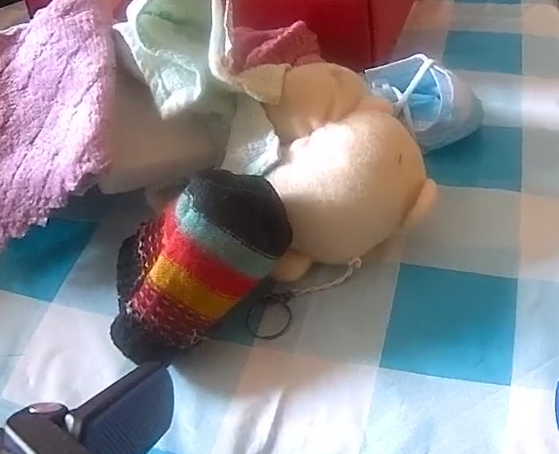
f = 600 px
Depth order question: does the spot at (411, 362) come after the spot at (294, 92) going away from the camera?
A: Yes
B: No
Answer: B
What is the depth value of the spot at (459, 323)?
A: 10 inches
B: 5 inches
Answer: A
How much distance separates the camera from the spot at (136, 123)?
A: 7 inches
B: 3 inches
C: 5 inches
D: 11 inches
Answer: D
